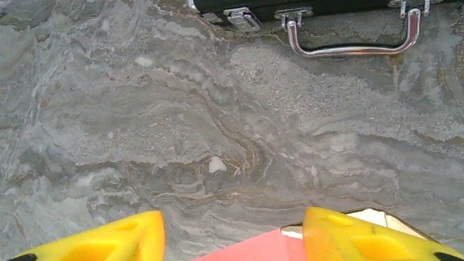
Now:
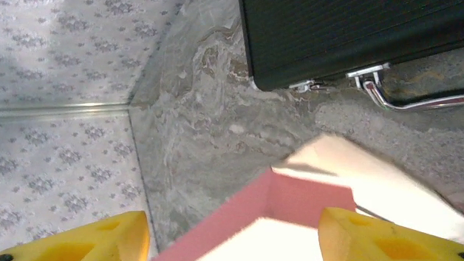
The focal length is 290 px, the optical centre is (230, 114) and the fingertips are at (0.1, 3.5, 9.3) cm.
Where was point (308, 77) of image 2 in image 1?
[246, 2]
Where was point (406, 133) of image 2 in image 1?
[304, 76]
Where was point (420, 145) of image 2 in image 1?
[313, 86]
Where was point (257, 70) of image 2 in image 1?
out of view
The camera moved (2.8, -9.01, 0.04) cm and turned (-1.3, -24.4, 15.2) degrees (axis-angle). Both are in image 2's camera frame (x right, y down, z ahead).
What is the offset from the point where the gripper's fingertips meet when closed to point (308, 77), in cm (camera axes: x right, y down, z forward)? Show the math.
In image 1: (246, 2)
Lens distortion: small
Without the rotation = (246, 2) rotated by (1.3, 24.4, -15.2) degrees = (344, -35)
Shift in y = -35 - 77 = -112 px
Pixels from centre = -35 - 114 = -149 px
Depth = (focal length * move down - pixels from centre * move ahead) / shift = (290 * (-9.01) - (-149) * 0.04) / (-112) = (-2612.9 - (-5.96)) / (-112) = -2606.94 / (-112) = 23.3 cm
Right of the camera = (x - centre x) * depth / focal length = (308 - 230) * 23.3 / 290 = 6.3 cm
Down from the camera = (y - centre y) * depth / focal length = (77 - 114) * 23.3 / 290 = -3.0 cm
From the fingertips = (right, down, depth) - fingertips = (6.3, -3.0, 23.3) - (0.1, 3.5, 9.3) = (6.2, -6.5, 14.0) cm
Would the fingertips close on that exact spot? no
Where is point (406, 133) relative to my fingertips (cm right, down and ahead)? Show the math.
In image 1: (304, 76)
Lens distortion: small
Without the rotation = (304, 76) rotated by (1.3, 24.4, -15.2) degrees = (443, 18)
Shift in y = 18 - 133 = -115 px
Pixels from centre = 18 - 114 = -96 px
Depth = (focal length * move down - pixels from centre * move ahead) / shift = (290 * (-9.01) - (-96) * 0.04) / (-115) = (-2612.9 - (-3.84)) / (-115) = -2609.06 / (-115) = 22.7 cm
Right of the camera = (x - centre x) * depth / focal length = (406 - 230) * 22.7 / 290 = 13.8 cm
Down from the camera = (y - centre y) * depth / focal length = (133 - 114) * 22.7 / 290 = 1.5 cm
From the fingertips = (right, down, depth) - fingertips = (13.8, 1.5, 22.7) - (0.1, 3.5, 9.3) = (13.7, -2.0, 13.4) cm
Would the fingertips close on that exact spot? no
